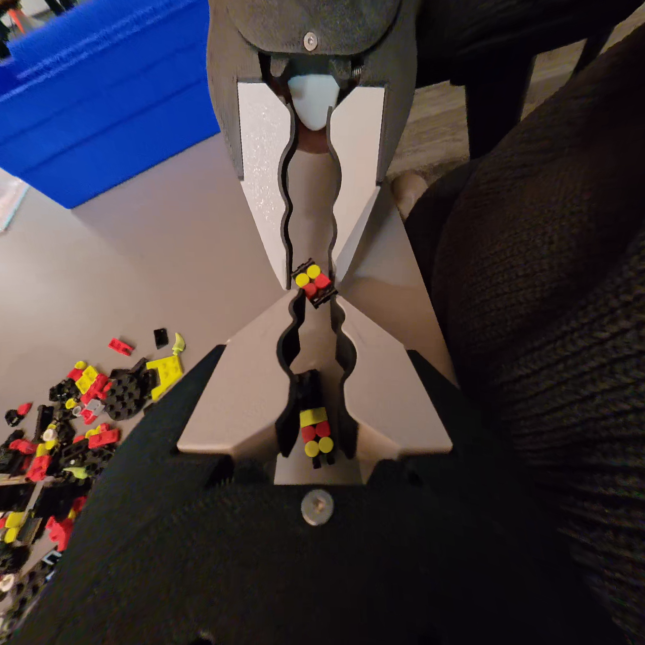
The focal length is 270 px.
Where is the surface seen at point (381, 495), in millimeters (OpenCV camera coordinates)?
(11, 33, 52)

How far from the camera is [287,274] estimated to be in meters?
0.162

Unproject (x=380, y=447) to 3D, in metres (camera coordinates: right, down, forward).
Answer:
(0.014, 0.031, 0.067)

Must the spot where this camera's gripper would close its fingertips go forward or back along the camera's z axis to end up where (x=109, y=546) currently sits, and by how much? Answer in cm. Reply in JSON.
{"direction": "back", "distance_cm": 10.4}

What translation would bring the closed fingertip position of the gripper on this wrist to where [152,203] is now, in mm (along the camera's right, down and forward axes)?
(-189, -118, 149)

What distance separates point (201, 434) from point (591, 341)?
0.106 m

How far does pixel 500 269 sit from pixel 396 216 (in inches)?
4.46

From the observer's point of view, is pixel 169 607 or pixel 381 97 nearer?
pixel 169 607

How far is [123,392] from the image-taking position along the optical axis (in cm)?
19.4

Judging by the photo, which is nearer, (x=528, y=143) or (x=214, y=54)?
(x=214, y=54)

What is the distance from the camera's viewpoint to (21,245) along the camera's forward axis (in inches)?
12.81

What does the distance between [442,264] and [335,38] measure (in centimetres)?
12.2

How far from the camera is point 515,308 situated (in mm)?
111

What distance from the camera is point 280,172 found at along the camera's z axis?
13.8 centimetres

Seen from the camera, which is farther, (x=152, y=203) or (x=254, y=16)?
(x=152, y=203)

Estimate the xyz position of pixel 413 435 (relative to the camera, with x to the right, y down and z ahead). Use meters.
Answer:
(0.022, 0.028, 0.067)

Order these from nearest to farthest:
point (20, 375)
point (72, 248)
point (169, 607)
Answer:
point (169, 607) → point (20, 375) → point (72, 248)

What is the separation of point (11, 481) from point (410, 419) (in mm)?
276

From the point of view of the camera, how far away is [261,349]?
94 mm

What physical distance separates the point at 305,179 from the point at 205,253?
0.388 ft

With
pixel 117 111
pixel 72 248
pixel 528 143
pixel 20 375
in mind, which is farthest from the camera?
pixel 72 248

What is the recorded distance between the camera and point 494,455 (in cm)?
6.3

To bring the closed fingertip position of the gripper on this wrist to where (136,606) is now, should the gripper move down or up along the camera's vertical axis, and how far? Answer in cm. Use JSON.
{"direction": "down", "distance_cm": 5.6}

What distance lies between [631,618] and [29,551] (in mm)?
283

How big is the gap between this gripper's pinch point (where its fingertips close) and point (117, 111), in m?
0.315

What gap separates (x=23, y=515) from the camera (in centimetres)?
17.7

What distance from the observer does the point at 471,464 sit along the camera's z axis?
2.40 inches
